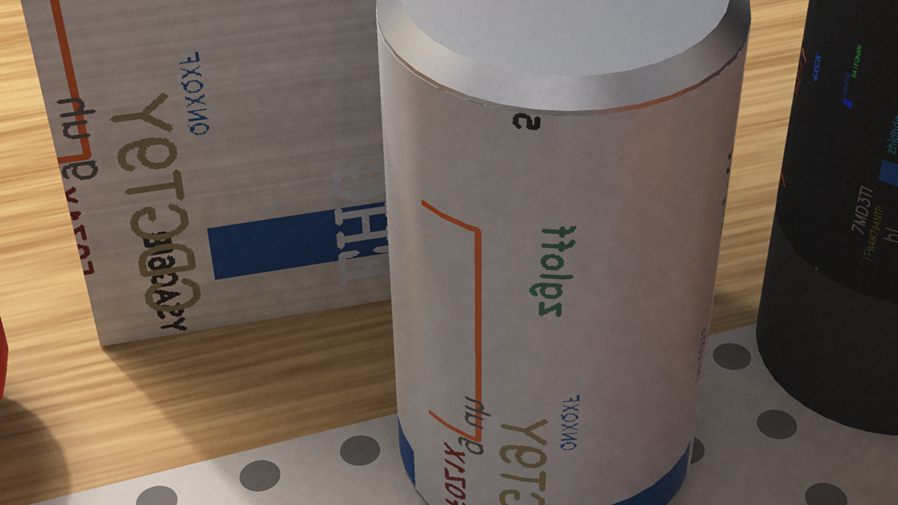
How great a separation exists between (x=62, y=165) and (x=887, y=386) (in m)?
0.189

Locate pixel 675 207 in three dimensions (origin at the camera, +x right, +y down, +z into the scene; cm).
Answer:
(3.9, -0.8, 26.6)

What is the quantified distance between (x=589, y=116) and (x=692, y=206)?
34 millimetres

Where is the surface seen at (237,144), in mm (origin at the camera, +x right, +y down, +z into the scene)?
(-48, -24, 344)

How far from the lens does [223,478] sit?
1.122 ft

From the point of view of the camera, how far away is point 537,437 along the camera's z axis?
0.973 ft

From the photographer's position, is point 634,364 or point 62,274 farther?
point 62,274

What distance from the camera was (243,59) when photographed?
12.98 inches

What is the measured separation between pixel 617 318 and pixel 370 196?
0.331 ft

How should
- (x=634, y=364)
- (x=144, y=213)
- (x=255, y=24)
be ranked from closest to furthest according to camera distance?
1. (x=634, y=364)
2. (x=255, y=24)
3. (x=144, y=213)

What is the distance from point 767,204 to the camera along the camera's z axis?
41.2 cm

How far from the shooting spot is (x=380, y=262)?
1.234 ft

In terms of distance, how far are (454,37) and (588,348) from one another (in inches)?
2.55

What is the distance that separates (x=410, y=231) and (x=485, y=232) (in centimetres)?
2.1

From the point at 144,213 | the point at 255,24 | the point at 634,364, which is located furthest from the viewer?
the point at 144,213

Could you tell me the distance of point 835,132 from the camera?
30.9cm

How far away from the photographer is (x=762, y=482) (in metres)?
0.339

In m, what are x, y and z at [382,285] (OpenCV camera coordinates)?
(-0.017, 0.008, 0.381)

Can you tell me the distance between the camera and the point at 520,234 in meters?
0.264

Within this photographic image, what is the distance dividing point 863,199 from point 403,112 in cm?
10.5

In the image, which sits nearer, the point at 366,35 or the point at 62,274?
the point at 366,35

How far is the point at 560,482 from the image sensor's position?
30.5cm

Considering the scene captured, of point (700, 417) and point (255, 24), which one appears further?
point (700, 417)
